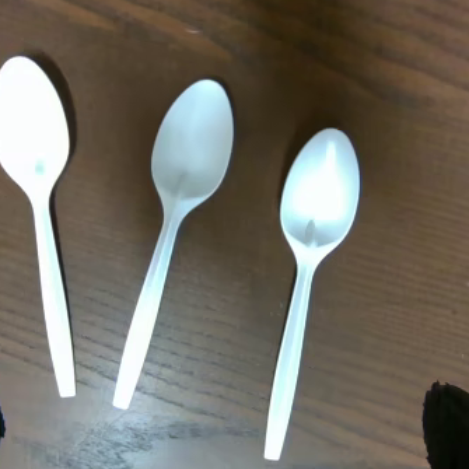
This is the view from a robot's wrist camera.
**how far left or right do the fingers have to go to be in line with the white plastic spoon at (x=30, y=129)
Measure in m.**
Left 0.086m.

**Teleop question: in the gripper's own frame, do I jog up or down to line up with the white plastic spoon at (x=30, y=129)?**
Up.

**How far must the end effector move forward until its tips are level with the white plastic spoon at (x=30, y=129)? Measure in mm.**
154mm.

